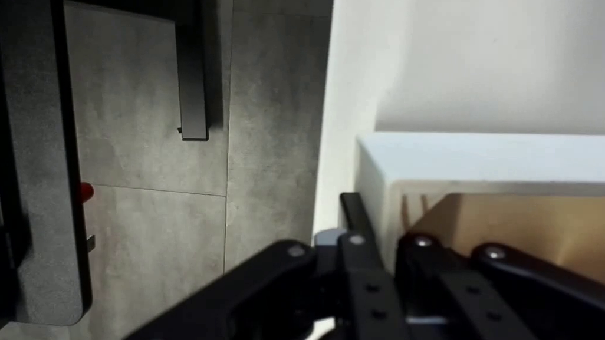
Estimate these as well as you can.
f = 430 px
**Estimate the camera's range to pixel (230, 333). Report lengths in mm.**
It's roughly 92 mm from the lens.

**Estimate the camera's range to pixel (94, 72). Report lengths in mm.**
It's roughly 1074 mm from the lens.

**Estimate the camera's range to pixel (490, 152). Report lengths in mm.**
It's roughly 161 mm from the lens.

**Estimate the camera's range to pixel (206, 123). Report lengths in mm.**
It's roughly 1024 mm from the lens.

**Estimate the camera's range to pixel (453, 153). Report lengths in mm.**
It's roughly 160 mm from the lens.

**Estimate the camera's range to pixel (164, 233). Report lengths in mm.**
It's roughly 1188 mm from the lens.

